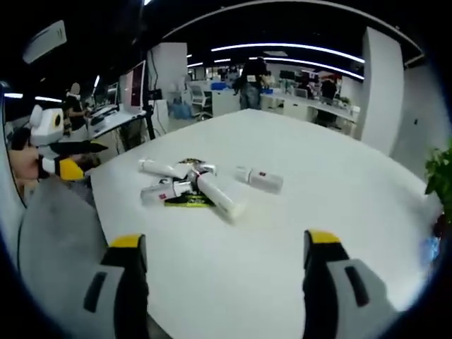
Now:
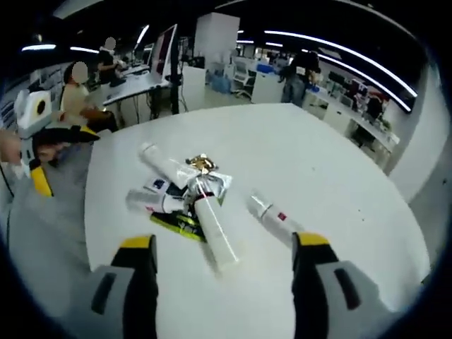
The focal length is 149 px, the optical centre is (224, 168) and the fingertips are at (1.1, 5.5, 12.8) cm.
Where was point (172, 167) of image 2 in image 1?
[170, 168]
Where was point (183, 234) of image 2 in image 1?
[194, 206]
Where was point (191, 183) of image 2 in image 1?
[189, 173]
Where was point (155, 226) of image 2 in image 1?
[168, 208]
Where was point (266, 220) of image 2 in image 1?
[252, 181]
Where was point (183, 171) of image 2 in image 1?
[180, 168]
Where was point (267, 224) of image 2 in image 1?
[254, 183]
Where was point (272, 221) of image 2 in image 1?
[256, 179]
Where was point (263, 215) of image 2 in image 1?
[248, 178]
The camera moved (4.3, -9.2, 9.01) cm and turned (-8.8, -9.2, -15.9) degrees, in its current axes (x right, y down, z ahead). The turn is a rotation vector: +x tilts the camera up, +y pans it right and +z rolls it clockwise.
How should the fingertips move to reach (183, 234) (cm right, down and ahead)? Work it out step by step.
In image 1: (194, 206)
Lens distortion: too large to triangulate
Depth by eye ≈ 22.6 cm
Right of the camera ≈ -6.9 cm
Down from the camera ≈ 11.2 cm
From the fingertips = (right, down, depth) - fingertips = (-6.9, 11.2, 22.6) - (1.1, 5.5, 12.8) = (-8.0, 5.7, 9.8) cm
Would the fingertips close on that exact spot? no
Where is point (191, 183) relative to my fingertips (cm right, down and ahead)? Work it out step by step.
In image 1: (189, 173)
Lens distortion: small
Corrected for the turn = (189, 173) rotated by (8.8, 9.2, 15.9) degrees = (216, 144)
Shift in y = 144 - 183 = -39 px
Pixels from centre = 144 - 168 = -24 px
Depth = (focal length * move down - pixels from centre * move ahead) / shift = (149 * (-9.2) - (-24) * 9.01) / (-39) = (-1370.8 - (-216.24)) / (-39) = -1154.56 / (-39) = 29.6 cm
Right of the camera ≈ -6.8 cm
Down from the camera ≈ 3.1 cm
From the fingertips = (right, down, depth) - fingertips = (-6.8, 3.1, 29.6) - (1.1, 5.5, 12.8) = (-7.9, -2.4, 16.8) cm
Would the fingertips close on that exact spot? no
